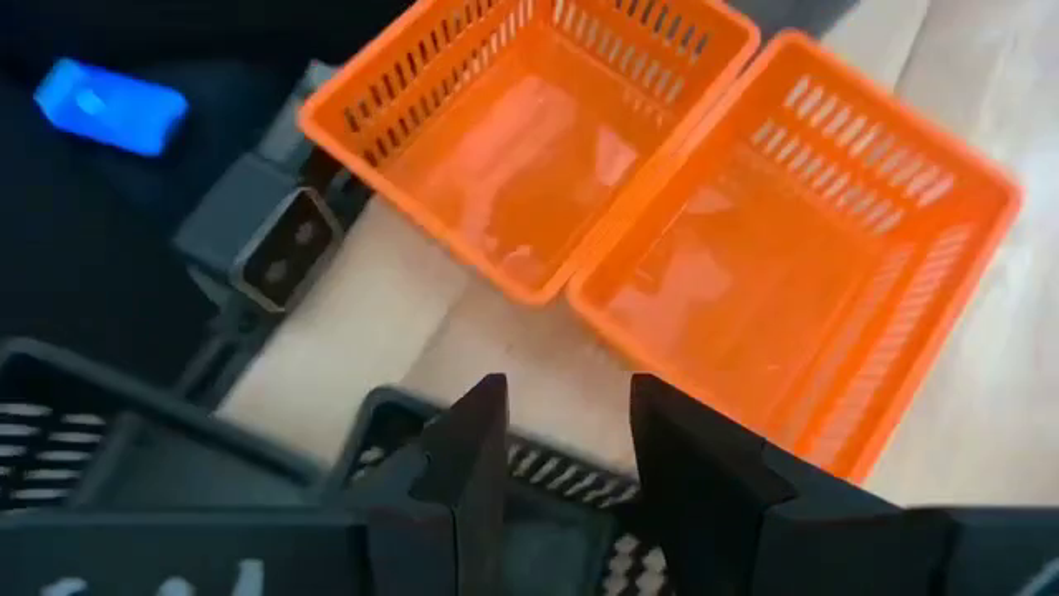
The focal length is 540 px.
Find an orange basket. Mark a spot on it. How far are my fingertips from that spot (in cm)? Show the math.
Where the fingertips would meet: at (577, 392), depth ~ 10.9 cm
Orange basket: at (781, 273), depth ~ 25.2 cm
Ahead = object depth - fingertip depth = 25.2 - 10.9 = 14.3 cm
Right of the fingertips ~ 11.0 cm
Down from the fingertips ~ -3.1 cm
Distance = sqrt(ahead**2 + right**2 + down**2) = sqrt(14.3**2 + 11.0**2 + (-3.1)**2) = 18.3 cm
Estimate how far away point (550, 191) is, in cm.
25.2
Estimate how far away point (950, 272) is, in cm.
20.3
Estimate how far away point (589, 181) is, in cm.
25.5
